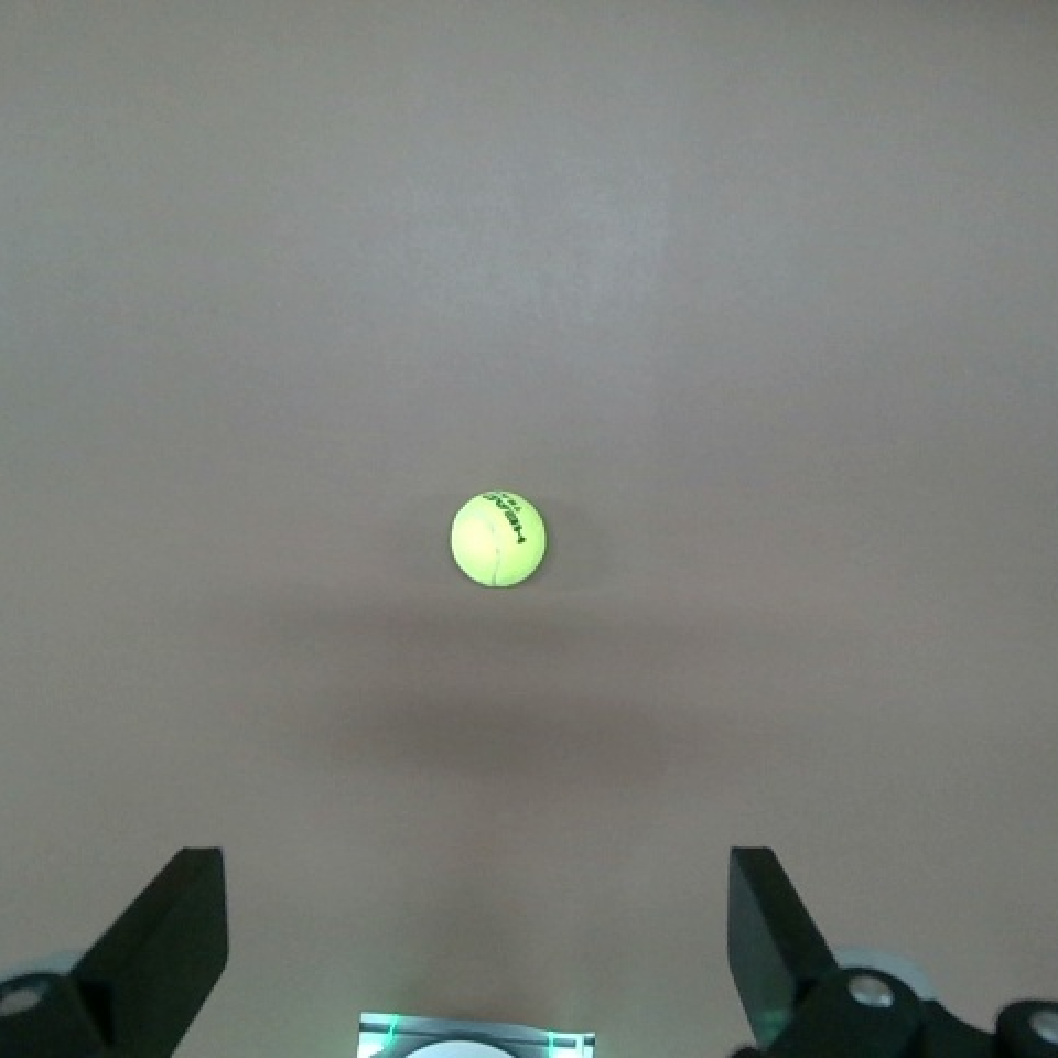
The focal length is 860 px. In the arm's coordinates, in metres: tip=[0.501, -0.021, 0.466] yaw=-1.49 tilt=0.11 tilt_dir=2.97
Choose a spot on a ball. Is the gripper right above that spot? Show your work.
Ball: pixel (499, 530)
Spot straight below the gripper: (537, 497)
Gap right in the picture ≈ -0.025 m
Gap up in the picture ≈ -0.014 m
Picture right, in the arm's axes = (cos(yaw), sin(yaw)) = (cos(-1.49), sin(-1.49)) = (0.081, -0.997)
Picture up, in the arm's axes = (-sin(yaw), cos(yaw)) = (0.997, 0.081)
Move = gap right × picture right + gap up × picture up = -0.025 × (0.081, -0.997) + (-0.014) × (0.997, 0.081) = (-0.016, 0.024) m
New position = tip + move = (0.501, -0.021) + (-0.016, 0.024) = (0.485, 0.003) m
Length of the move = √((-0.016)² + 0.024²) = 0.029 m
Lined up (within 0.02 m)? 0.029 ≥ 0.02, so no
